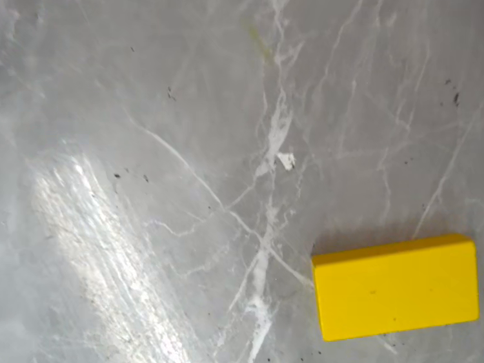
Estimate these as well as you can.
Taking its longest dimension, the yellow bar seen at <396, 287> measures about 6.2 cm.
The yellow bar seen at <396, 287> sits 16.7 cm from the camera.
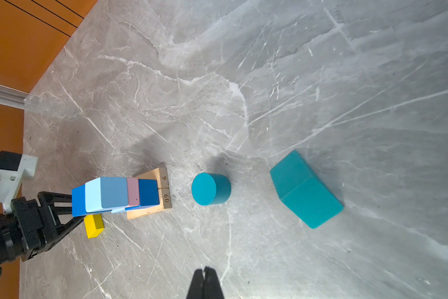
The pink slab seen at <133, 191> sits 22.6 cm from the camera.
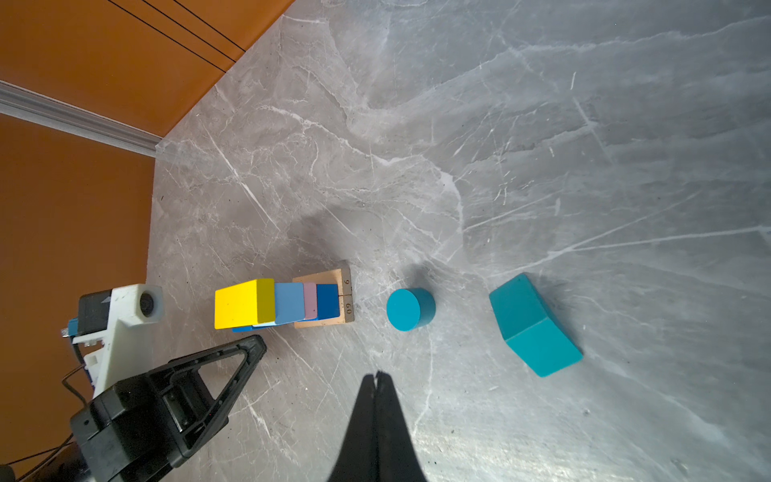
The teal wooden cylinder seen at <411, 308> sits 20.5 cm from the camera.
